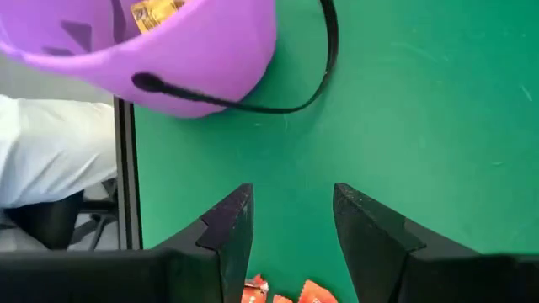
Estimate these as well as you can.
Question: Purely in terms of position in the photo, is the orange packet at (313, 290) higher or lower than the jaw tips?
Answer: lower

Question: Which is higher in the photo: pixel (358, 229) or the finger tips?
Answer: the finger tips

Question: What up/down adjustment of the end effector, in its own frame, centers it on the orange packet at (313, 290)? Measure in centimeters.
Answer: 11.4 centimeters down

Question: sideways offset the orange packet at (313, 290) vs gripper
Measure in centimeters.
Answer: 2.3 centimeters right

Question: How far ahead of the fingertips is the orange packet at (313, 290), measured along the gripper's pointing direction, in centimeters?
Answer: 5.8 centimeters

